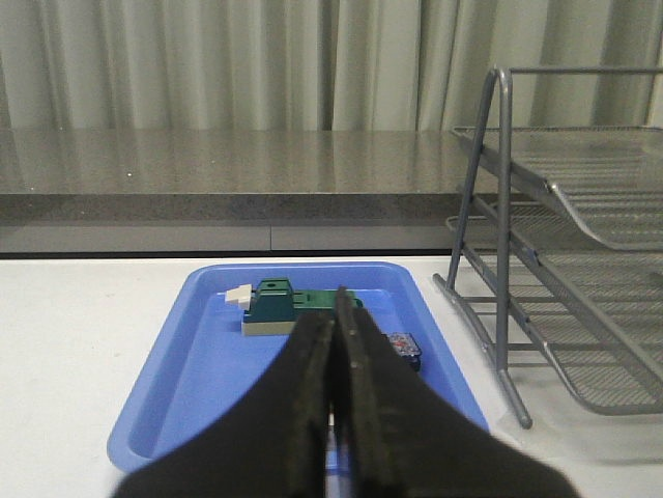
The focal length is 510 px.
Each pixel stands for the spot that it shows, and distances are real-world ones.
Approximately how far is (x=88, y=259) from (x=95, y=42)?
2.495 ft

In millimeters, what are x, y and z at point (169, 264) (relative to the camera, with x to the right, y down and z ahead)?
(-224, 52, 702)

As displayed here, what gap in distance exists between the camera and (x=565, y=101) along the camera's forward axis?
4.118ft

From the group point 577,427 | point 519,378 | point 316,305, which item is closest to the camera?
point 577,427

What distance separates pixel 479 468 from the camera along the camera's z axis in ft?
0.200

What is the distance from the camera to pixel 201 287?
592 mm

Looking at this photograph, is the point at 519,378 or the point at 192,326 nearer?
the point at 519,378

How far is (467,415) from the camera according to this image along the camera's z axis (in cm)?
37.4

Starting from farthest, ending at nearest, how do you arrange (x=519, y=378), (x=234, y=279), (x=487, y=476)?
(x=234, y=279), (x=519, y=378), (x=487, y=476)

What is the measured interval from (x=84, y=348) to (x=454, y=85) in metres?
1.062

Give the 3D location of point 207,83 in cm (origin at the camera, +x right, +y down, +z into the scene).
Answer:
(-30.8, -35.1, 125.9)

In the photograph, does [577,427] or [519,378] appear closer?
[577,427]

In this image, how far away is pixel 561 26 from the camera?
127.2 cm

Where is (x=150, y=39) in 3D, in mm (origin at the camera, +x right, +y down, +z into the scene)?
(-439, -449, 1238)

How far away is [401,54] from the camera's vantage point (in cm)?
124.9

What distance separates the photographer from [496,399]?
1.447 feet

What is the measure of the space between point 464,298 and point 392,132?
0.764 meters

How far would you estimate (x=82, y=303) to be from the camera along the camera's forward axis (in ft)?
1.953

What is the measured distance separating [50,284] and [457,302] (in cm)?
49.9

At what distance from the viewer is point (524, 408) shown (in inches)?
16.20

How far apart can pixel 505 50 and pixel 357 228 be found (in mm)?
801

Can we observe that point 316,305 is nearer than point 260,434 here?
No

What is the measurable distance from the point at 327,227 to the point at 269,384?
0.646 m
